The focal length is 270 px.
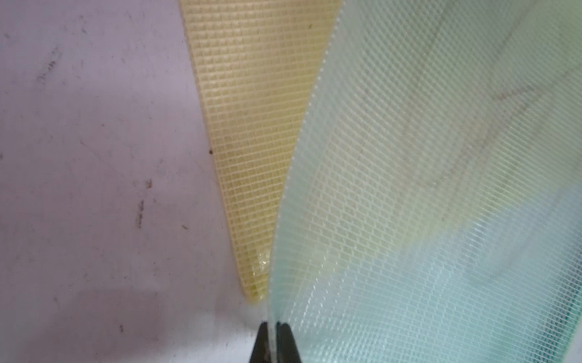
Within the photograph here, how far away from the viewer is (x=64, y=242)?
8.8 centimetres

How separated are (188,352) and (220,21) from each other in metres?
0.124

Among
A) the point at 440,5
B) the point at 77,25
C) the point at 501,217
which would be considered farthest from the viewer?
the point at 501,217

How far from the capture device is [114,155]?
0.091 metres

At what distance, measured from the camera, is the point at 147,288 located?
0.099 m

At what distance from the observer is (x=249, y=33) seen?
0.334ft

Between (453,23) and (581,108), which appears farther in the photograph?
(581,108)

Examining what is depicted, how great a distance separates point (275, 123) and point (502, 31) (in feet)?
0.363

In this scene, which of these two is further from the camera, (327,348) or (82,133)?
(327,348)

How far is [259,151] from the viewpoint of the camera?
0.353 ft

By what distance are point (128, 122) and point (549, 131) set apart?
0.651 ft

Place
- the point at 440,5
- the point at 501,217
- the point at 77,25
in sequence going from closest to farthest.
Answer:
the point at 77,25, the point at 440,5, the point at 501,217

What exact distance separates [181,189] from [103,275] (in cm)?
4.1

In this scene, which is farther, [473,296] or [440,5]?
[473,296]

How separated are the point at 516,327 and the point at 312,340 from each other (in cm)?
12.6

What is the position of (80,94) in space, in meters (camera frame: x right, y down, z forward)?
(-0.072, -0.028, 0.086)

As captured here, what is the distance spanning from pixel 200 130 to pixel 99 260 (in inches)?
2.30

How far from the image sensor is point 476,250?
0.139m

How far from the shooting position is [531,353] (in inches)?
6.68

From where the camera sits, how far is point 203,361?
11.0 cm

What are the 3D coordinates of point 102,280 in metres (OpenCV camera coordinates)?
(-0.070, 0.035, 0.093)

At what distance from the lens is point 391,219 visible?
0.389 feet

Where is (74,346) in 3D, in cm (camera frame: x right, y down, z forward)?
(-8.1, 5.8, 9.2)
